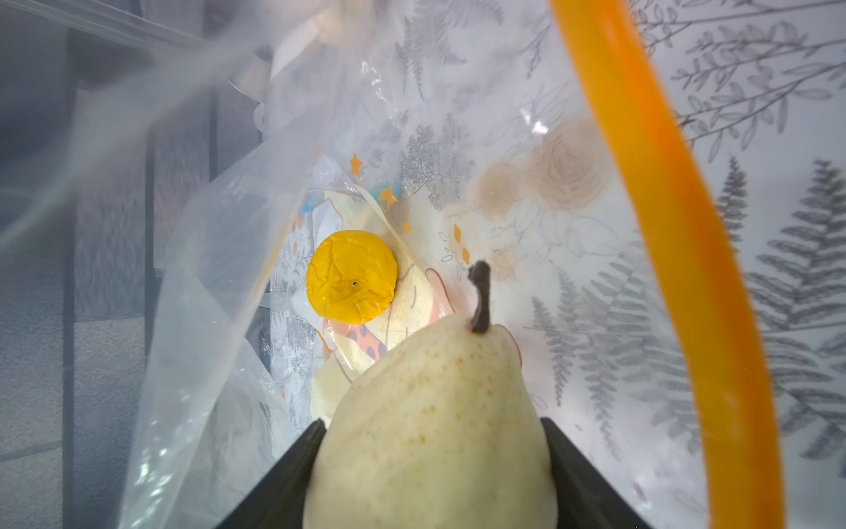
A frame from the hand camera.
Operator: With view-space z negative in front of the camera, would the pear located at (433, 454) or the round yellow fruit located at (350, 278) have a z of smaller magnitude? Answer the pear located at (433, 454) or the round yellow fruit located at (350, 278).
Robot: the pear
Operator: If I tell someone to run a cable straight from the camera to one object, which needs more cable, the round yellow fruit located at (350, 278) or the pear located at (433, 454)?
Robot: the round yellow fruit
